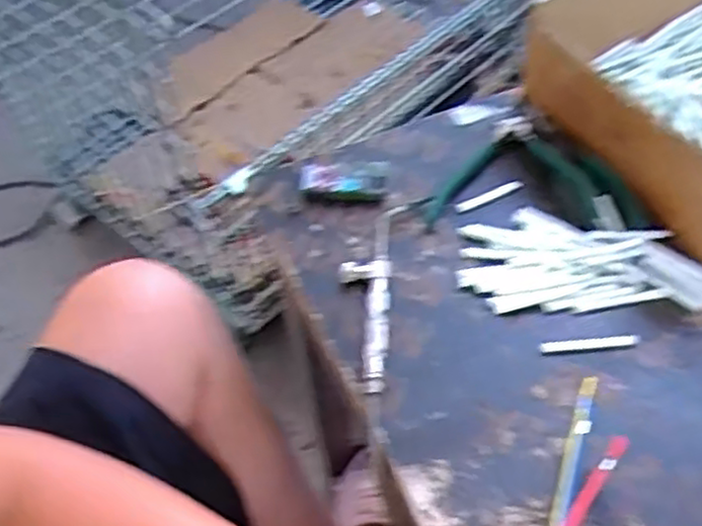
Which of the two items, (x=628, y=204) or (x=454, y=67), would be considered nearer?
(x=628, y=204)

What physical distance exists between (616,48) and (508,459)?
1.310 ft

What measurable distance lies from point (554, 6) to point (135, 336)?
41.6 cm

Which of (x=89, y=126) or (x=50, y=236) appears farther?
(x=50, y=236)

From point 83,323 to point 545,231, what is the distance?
34.1 cm

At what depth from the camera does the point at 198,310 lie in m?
0.558

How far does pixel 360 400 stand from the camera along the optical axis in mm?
471

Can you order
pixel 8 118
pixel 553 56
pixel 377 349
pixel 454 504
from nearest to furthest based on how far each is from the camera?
1. pixel 454 504
2. pixel 377 349
3. pixel 553 56
4. pixel 8 118

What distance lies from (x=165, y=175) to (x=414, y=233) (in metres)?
0.554

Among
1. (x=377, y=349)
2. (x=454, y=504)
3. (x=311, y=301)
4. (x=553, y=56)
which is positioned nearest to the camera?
(x=454, y=504)

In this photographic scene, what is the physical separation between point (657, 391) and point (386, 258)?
0.658 feet

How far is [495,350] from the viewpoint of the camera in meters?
0.496

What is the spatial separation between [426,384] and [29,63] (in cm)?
91.1

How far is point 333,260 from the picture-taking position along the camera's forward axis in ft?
1.809

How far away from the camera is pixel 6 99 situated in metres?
1.272

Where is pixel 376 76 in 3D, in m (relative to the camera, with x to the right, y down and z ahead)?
(0.035, -0.257, 1.016)

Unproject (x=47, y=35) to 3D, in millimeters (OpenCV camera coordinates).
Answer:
(-413, -309, 1005)

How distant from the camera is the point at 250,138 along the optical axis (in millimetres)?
1450

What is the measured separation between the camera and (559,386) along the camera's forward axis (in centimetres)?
47.4

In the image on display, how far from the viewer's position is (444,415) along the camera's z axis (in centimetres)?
46.4

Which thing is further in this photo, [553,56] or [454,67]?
[454,67]

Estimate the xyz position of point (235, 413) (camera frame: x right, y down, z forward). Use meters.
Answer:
(-0.093, 0.121, 0.595)

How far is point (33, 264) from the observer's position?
136.7 centimetres
